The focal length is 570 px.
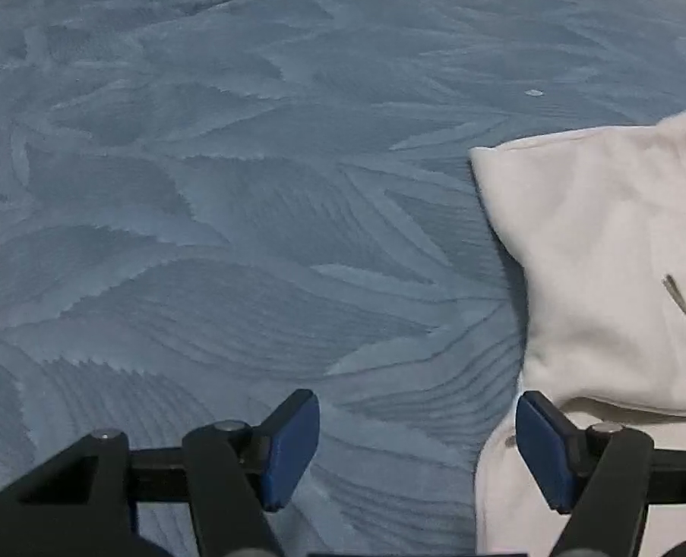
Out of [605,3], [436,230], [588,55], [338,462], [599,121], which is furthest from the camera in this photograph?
[605,3]

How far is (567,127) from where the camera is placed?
16.18 inches

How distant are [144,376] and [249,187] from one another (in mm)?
148

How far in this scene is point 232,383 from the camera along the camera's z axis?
24.3 cm

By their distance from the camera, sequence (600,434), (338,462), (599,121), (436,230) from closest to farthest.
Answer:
(600,434) < (338,462) < (436,230) < (599,121)

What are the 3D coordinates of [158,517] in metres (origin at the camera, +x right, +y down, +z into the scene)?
(-0.072, 0.090, 0.192)

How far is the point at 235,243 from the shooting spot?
309 millimetres

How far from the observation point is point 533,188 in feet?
1.088

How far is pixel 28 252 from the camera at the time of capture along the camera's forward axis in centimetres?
30.1

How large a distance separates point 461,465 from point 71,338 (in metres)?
0.193

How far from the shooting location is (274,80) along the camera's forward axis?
457mm

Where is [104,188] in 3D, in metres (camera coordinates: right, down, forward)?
(-0.159, -0.058, 0.345)

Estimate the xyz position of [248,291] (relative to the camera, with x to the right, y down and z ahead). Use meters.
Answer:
(-0.048, 0.007, 0.283)

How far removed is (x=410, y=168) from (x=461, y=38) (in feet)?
0.844

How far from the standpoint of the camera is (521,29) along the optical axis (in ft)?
1.872

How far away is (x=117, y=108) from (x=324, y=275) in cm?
25.5

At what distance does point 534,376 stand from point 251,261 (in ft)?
0.513

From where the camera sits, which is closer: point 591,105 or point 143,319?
point 143,319

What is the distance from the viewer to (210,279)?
0.946 feet

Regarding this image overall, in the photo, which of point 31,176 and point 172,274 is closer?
point 172,274

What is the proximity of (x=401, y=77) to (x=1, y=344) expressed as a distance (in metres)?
0.377

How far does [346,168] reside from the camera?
36.5 cm

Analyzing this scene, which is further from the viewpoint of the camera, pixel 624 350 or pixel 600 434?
pixel 624 350
